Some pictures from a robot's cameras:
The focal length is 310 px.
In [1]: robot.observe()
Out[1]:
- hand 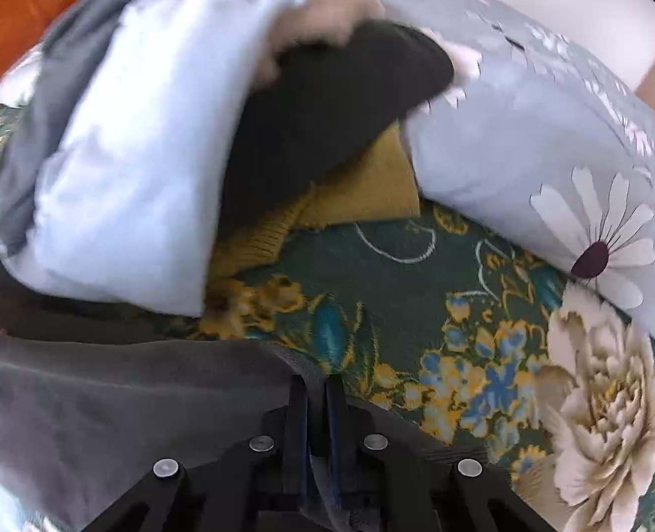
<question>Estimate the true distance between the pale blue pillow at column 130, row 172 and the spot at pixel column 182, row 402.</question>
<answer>about 11.5 cm</answer>
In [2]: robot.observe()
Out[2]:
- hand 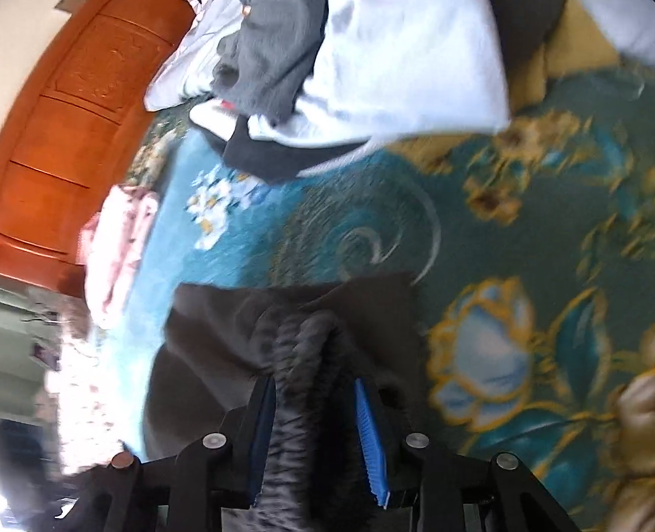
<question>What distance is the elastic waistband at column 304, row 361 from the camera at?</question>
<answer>about 13.9 cm</answer>
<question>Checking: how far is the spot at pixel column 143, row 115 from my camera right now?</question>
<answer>about 91.0 cm</answer>
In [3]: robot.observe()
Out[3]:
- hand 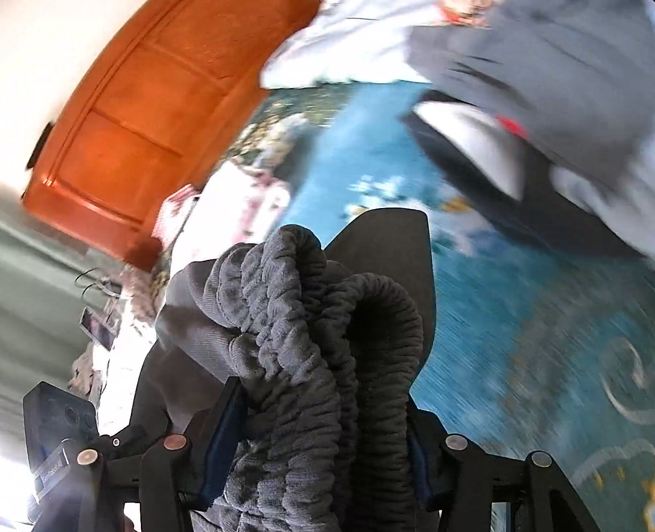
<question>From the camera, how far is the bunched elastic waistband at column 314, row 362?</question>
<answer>about 8.5 cm</answer>
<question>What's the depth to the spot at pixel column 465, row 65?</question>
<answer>about 21.9 cm</answer>
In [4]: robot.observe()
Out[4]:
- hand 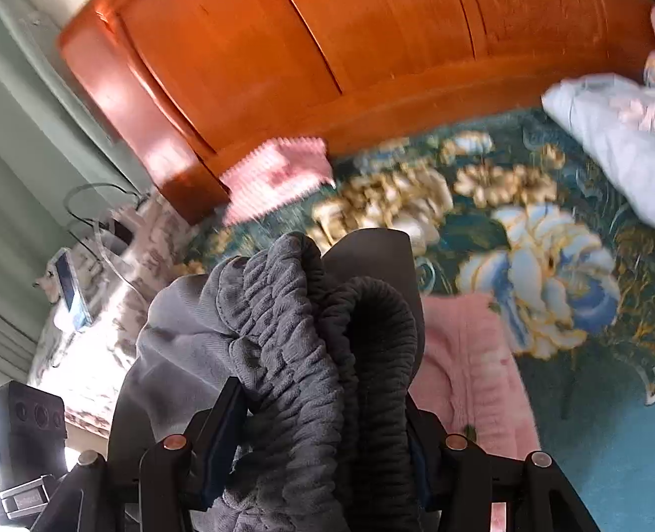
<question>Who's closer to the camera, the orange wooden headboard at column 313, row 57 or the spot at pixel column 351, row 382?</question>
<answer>the spot at pixel column 351, row 382</answer>
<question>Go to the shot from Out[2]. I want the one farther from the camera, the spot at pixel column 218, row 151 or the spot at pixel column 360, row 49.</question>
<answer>the spot at pixel column 218, row 151</answer>
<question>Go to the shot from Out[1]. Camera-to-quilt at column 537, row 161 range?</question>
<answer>about 19.8 cm</answer>
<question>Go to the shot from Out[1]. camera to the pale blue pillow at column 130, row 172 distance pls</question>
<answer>about 11.8 cm</answer>
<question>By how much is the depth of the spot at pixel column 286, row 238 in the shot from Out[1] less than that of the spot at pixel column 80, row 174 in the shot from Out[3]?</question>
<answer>50.9 cm</answer>
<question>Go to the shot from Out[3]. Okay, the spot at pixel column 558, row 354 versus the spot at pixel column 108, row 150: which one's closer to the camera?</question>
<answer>the spot at pixel column 558, row 354</answer>
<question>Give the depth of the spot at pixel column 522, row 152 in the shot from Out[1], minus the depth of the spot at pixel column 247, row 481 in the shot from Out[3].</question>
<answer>12.4 cm</answer>
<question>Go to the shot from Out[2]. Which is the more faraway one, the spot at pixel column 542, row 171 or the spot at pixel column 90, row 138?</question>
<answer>the spot at pixel column 90, row 138</answer>
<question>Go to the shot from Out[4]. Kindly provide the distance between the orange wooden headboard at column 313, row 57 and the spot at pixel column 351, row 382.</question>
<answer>about 51.7 cm</answer>
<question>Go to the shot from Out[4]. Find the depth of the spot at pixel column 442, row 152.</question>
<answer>about 46.1 cm</answer>
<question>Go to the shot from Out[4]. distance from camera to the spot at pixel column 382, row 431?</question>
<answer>about 8.4 cm</answer>
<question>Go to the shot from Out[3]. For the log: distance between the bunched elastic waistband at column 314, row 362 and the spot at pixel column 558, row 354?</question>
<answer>about 19.9 cm</answer>
